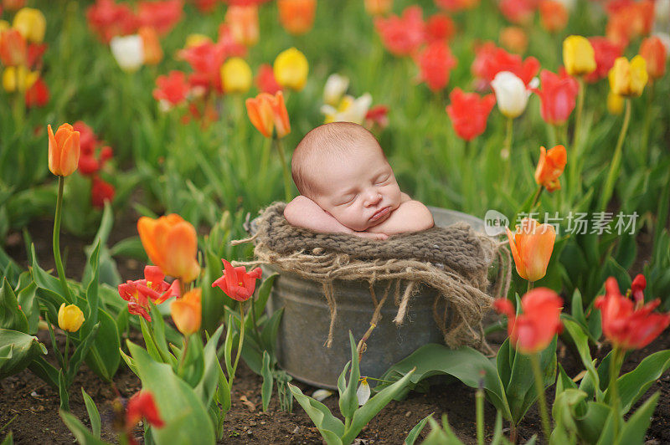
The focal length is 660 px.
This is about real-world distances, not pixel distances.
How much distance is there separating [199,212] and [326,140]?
2.90ft

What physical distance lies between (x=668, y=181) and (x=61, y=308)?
1.89 m

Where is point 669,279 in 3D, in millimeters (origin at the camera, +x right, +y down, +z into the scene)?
(974, 167, 1924)

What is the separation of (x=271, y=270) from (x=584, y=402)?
846 mm

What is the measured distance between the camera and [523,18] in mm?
4605

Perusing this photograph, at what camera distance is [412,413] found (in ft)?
5.60

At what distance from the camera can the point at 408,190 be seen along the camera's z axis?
9.05 ft

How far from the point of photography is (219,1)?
5.09 m

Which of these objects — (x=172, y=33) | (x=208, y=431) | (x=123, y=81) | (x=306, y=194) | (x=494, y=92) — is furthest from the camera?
(x=172, y=33)

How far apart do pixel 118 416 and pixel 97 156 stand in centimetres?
195

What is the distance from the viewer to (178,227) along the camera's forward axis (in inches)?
43.4

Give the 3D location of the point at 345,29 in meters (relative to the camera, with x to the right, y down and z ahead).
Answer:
(0.08, -1.48, 5.07)

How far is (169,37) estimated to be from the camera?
471 cm

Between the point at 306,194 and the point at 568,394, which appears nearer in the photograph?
the point at 568,394

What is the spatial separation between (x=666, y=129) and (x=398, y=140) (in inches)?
63.8

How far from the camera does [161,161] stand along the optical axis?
8.16 feet

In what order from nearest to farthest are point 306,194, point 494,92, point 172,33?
1. point 306,194
2. point 494,92
3. point 172,33

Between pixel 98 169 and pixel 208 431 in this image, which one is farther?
pixel 98 169

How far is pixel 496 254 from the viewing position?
5.80ft

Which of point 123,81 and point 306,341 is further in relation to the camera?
point 123,81

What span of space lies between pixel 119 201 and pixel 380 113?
45.1 inches

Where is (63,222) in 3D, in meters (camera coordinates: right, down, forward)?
(-1.12, 0.00, 2.72)

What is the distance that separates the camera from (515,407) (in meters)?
1.53
